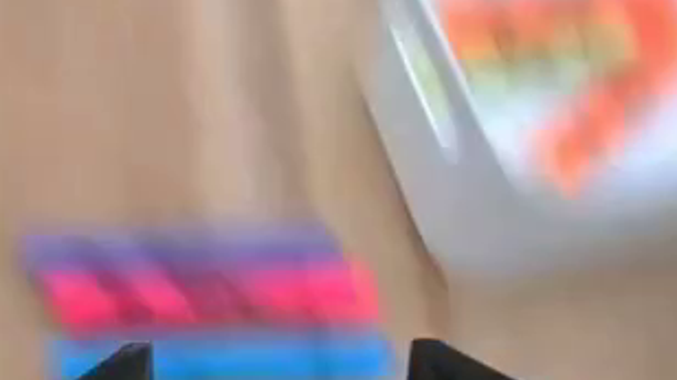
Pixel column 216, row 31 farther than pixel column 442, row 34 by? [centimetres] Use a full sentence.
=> The range offset of pixel column 216, row 31 beyond pixel column 442, row 34 is 9.5 centimetres.
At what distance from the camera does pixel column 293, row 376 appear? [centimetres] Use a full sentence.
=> Measured from the camera, pixel column 293, row 376 is 25.8 centimetres away.
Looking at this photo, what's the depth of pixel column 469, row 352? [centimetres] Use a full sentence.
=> Along the camera's viewing axis, pixel column 469, row 352 is 28.0 centimetres out.
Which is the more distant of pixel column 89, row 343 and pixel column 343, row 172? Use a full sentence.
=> Comparing pixel column 89, row 343 with pixel column 343, row 172, the object at greater depth is pixel column 343, row 172.
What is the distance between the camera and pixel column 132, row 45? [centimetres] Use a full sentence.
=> By my estimate, pixel column 132, row 45 is 33.1 centimetres from the camera.
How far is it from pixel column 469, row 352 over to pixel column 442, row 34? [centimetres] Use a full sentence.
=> The distance from pixel column 469, row 352 to pixel column 442, row 34 is 11.8 centimetres.
